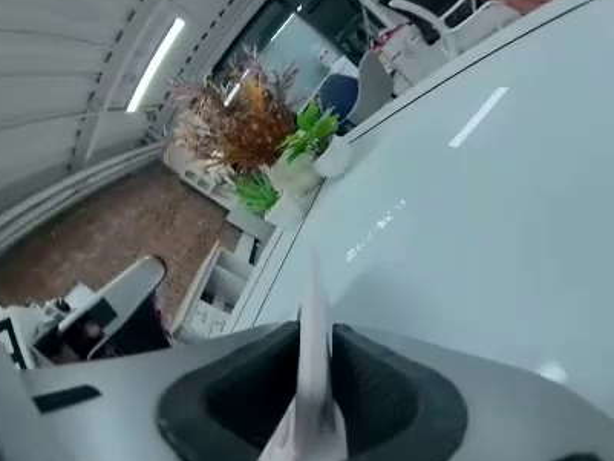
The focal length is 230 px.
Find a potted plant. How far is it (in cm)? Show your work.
Position in the image: (314, 138)
Edge pixels: (312, 160), (335, 114)
Apparent span = √((335 - 312)² + (160 - 114)²) = 51 px
Physical span ≈ 7.3 cm
Depth = focal length × physical span / apparent span = 230 × 7.3 / 51 = 32.9 cm
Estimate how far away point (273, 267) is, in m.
0.337
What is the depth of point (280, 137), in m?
0.354
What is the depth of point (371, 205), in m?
0.213
